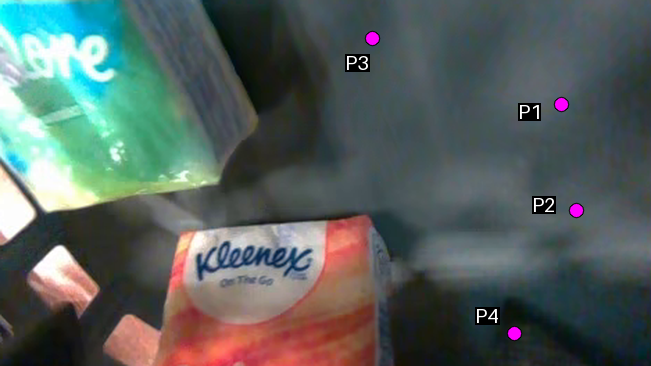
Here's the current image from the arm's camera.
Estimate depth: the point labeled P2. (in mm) 95 mm
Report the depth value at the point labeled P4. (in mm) 89 mm
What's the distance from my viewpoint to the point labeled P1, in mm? 85 mm
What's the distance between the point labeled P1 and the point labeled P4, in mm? 44 mm
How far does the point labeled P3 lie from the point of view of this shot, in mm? 85 mm
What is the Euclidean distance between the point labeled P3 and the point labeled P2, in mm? 54 mm
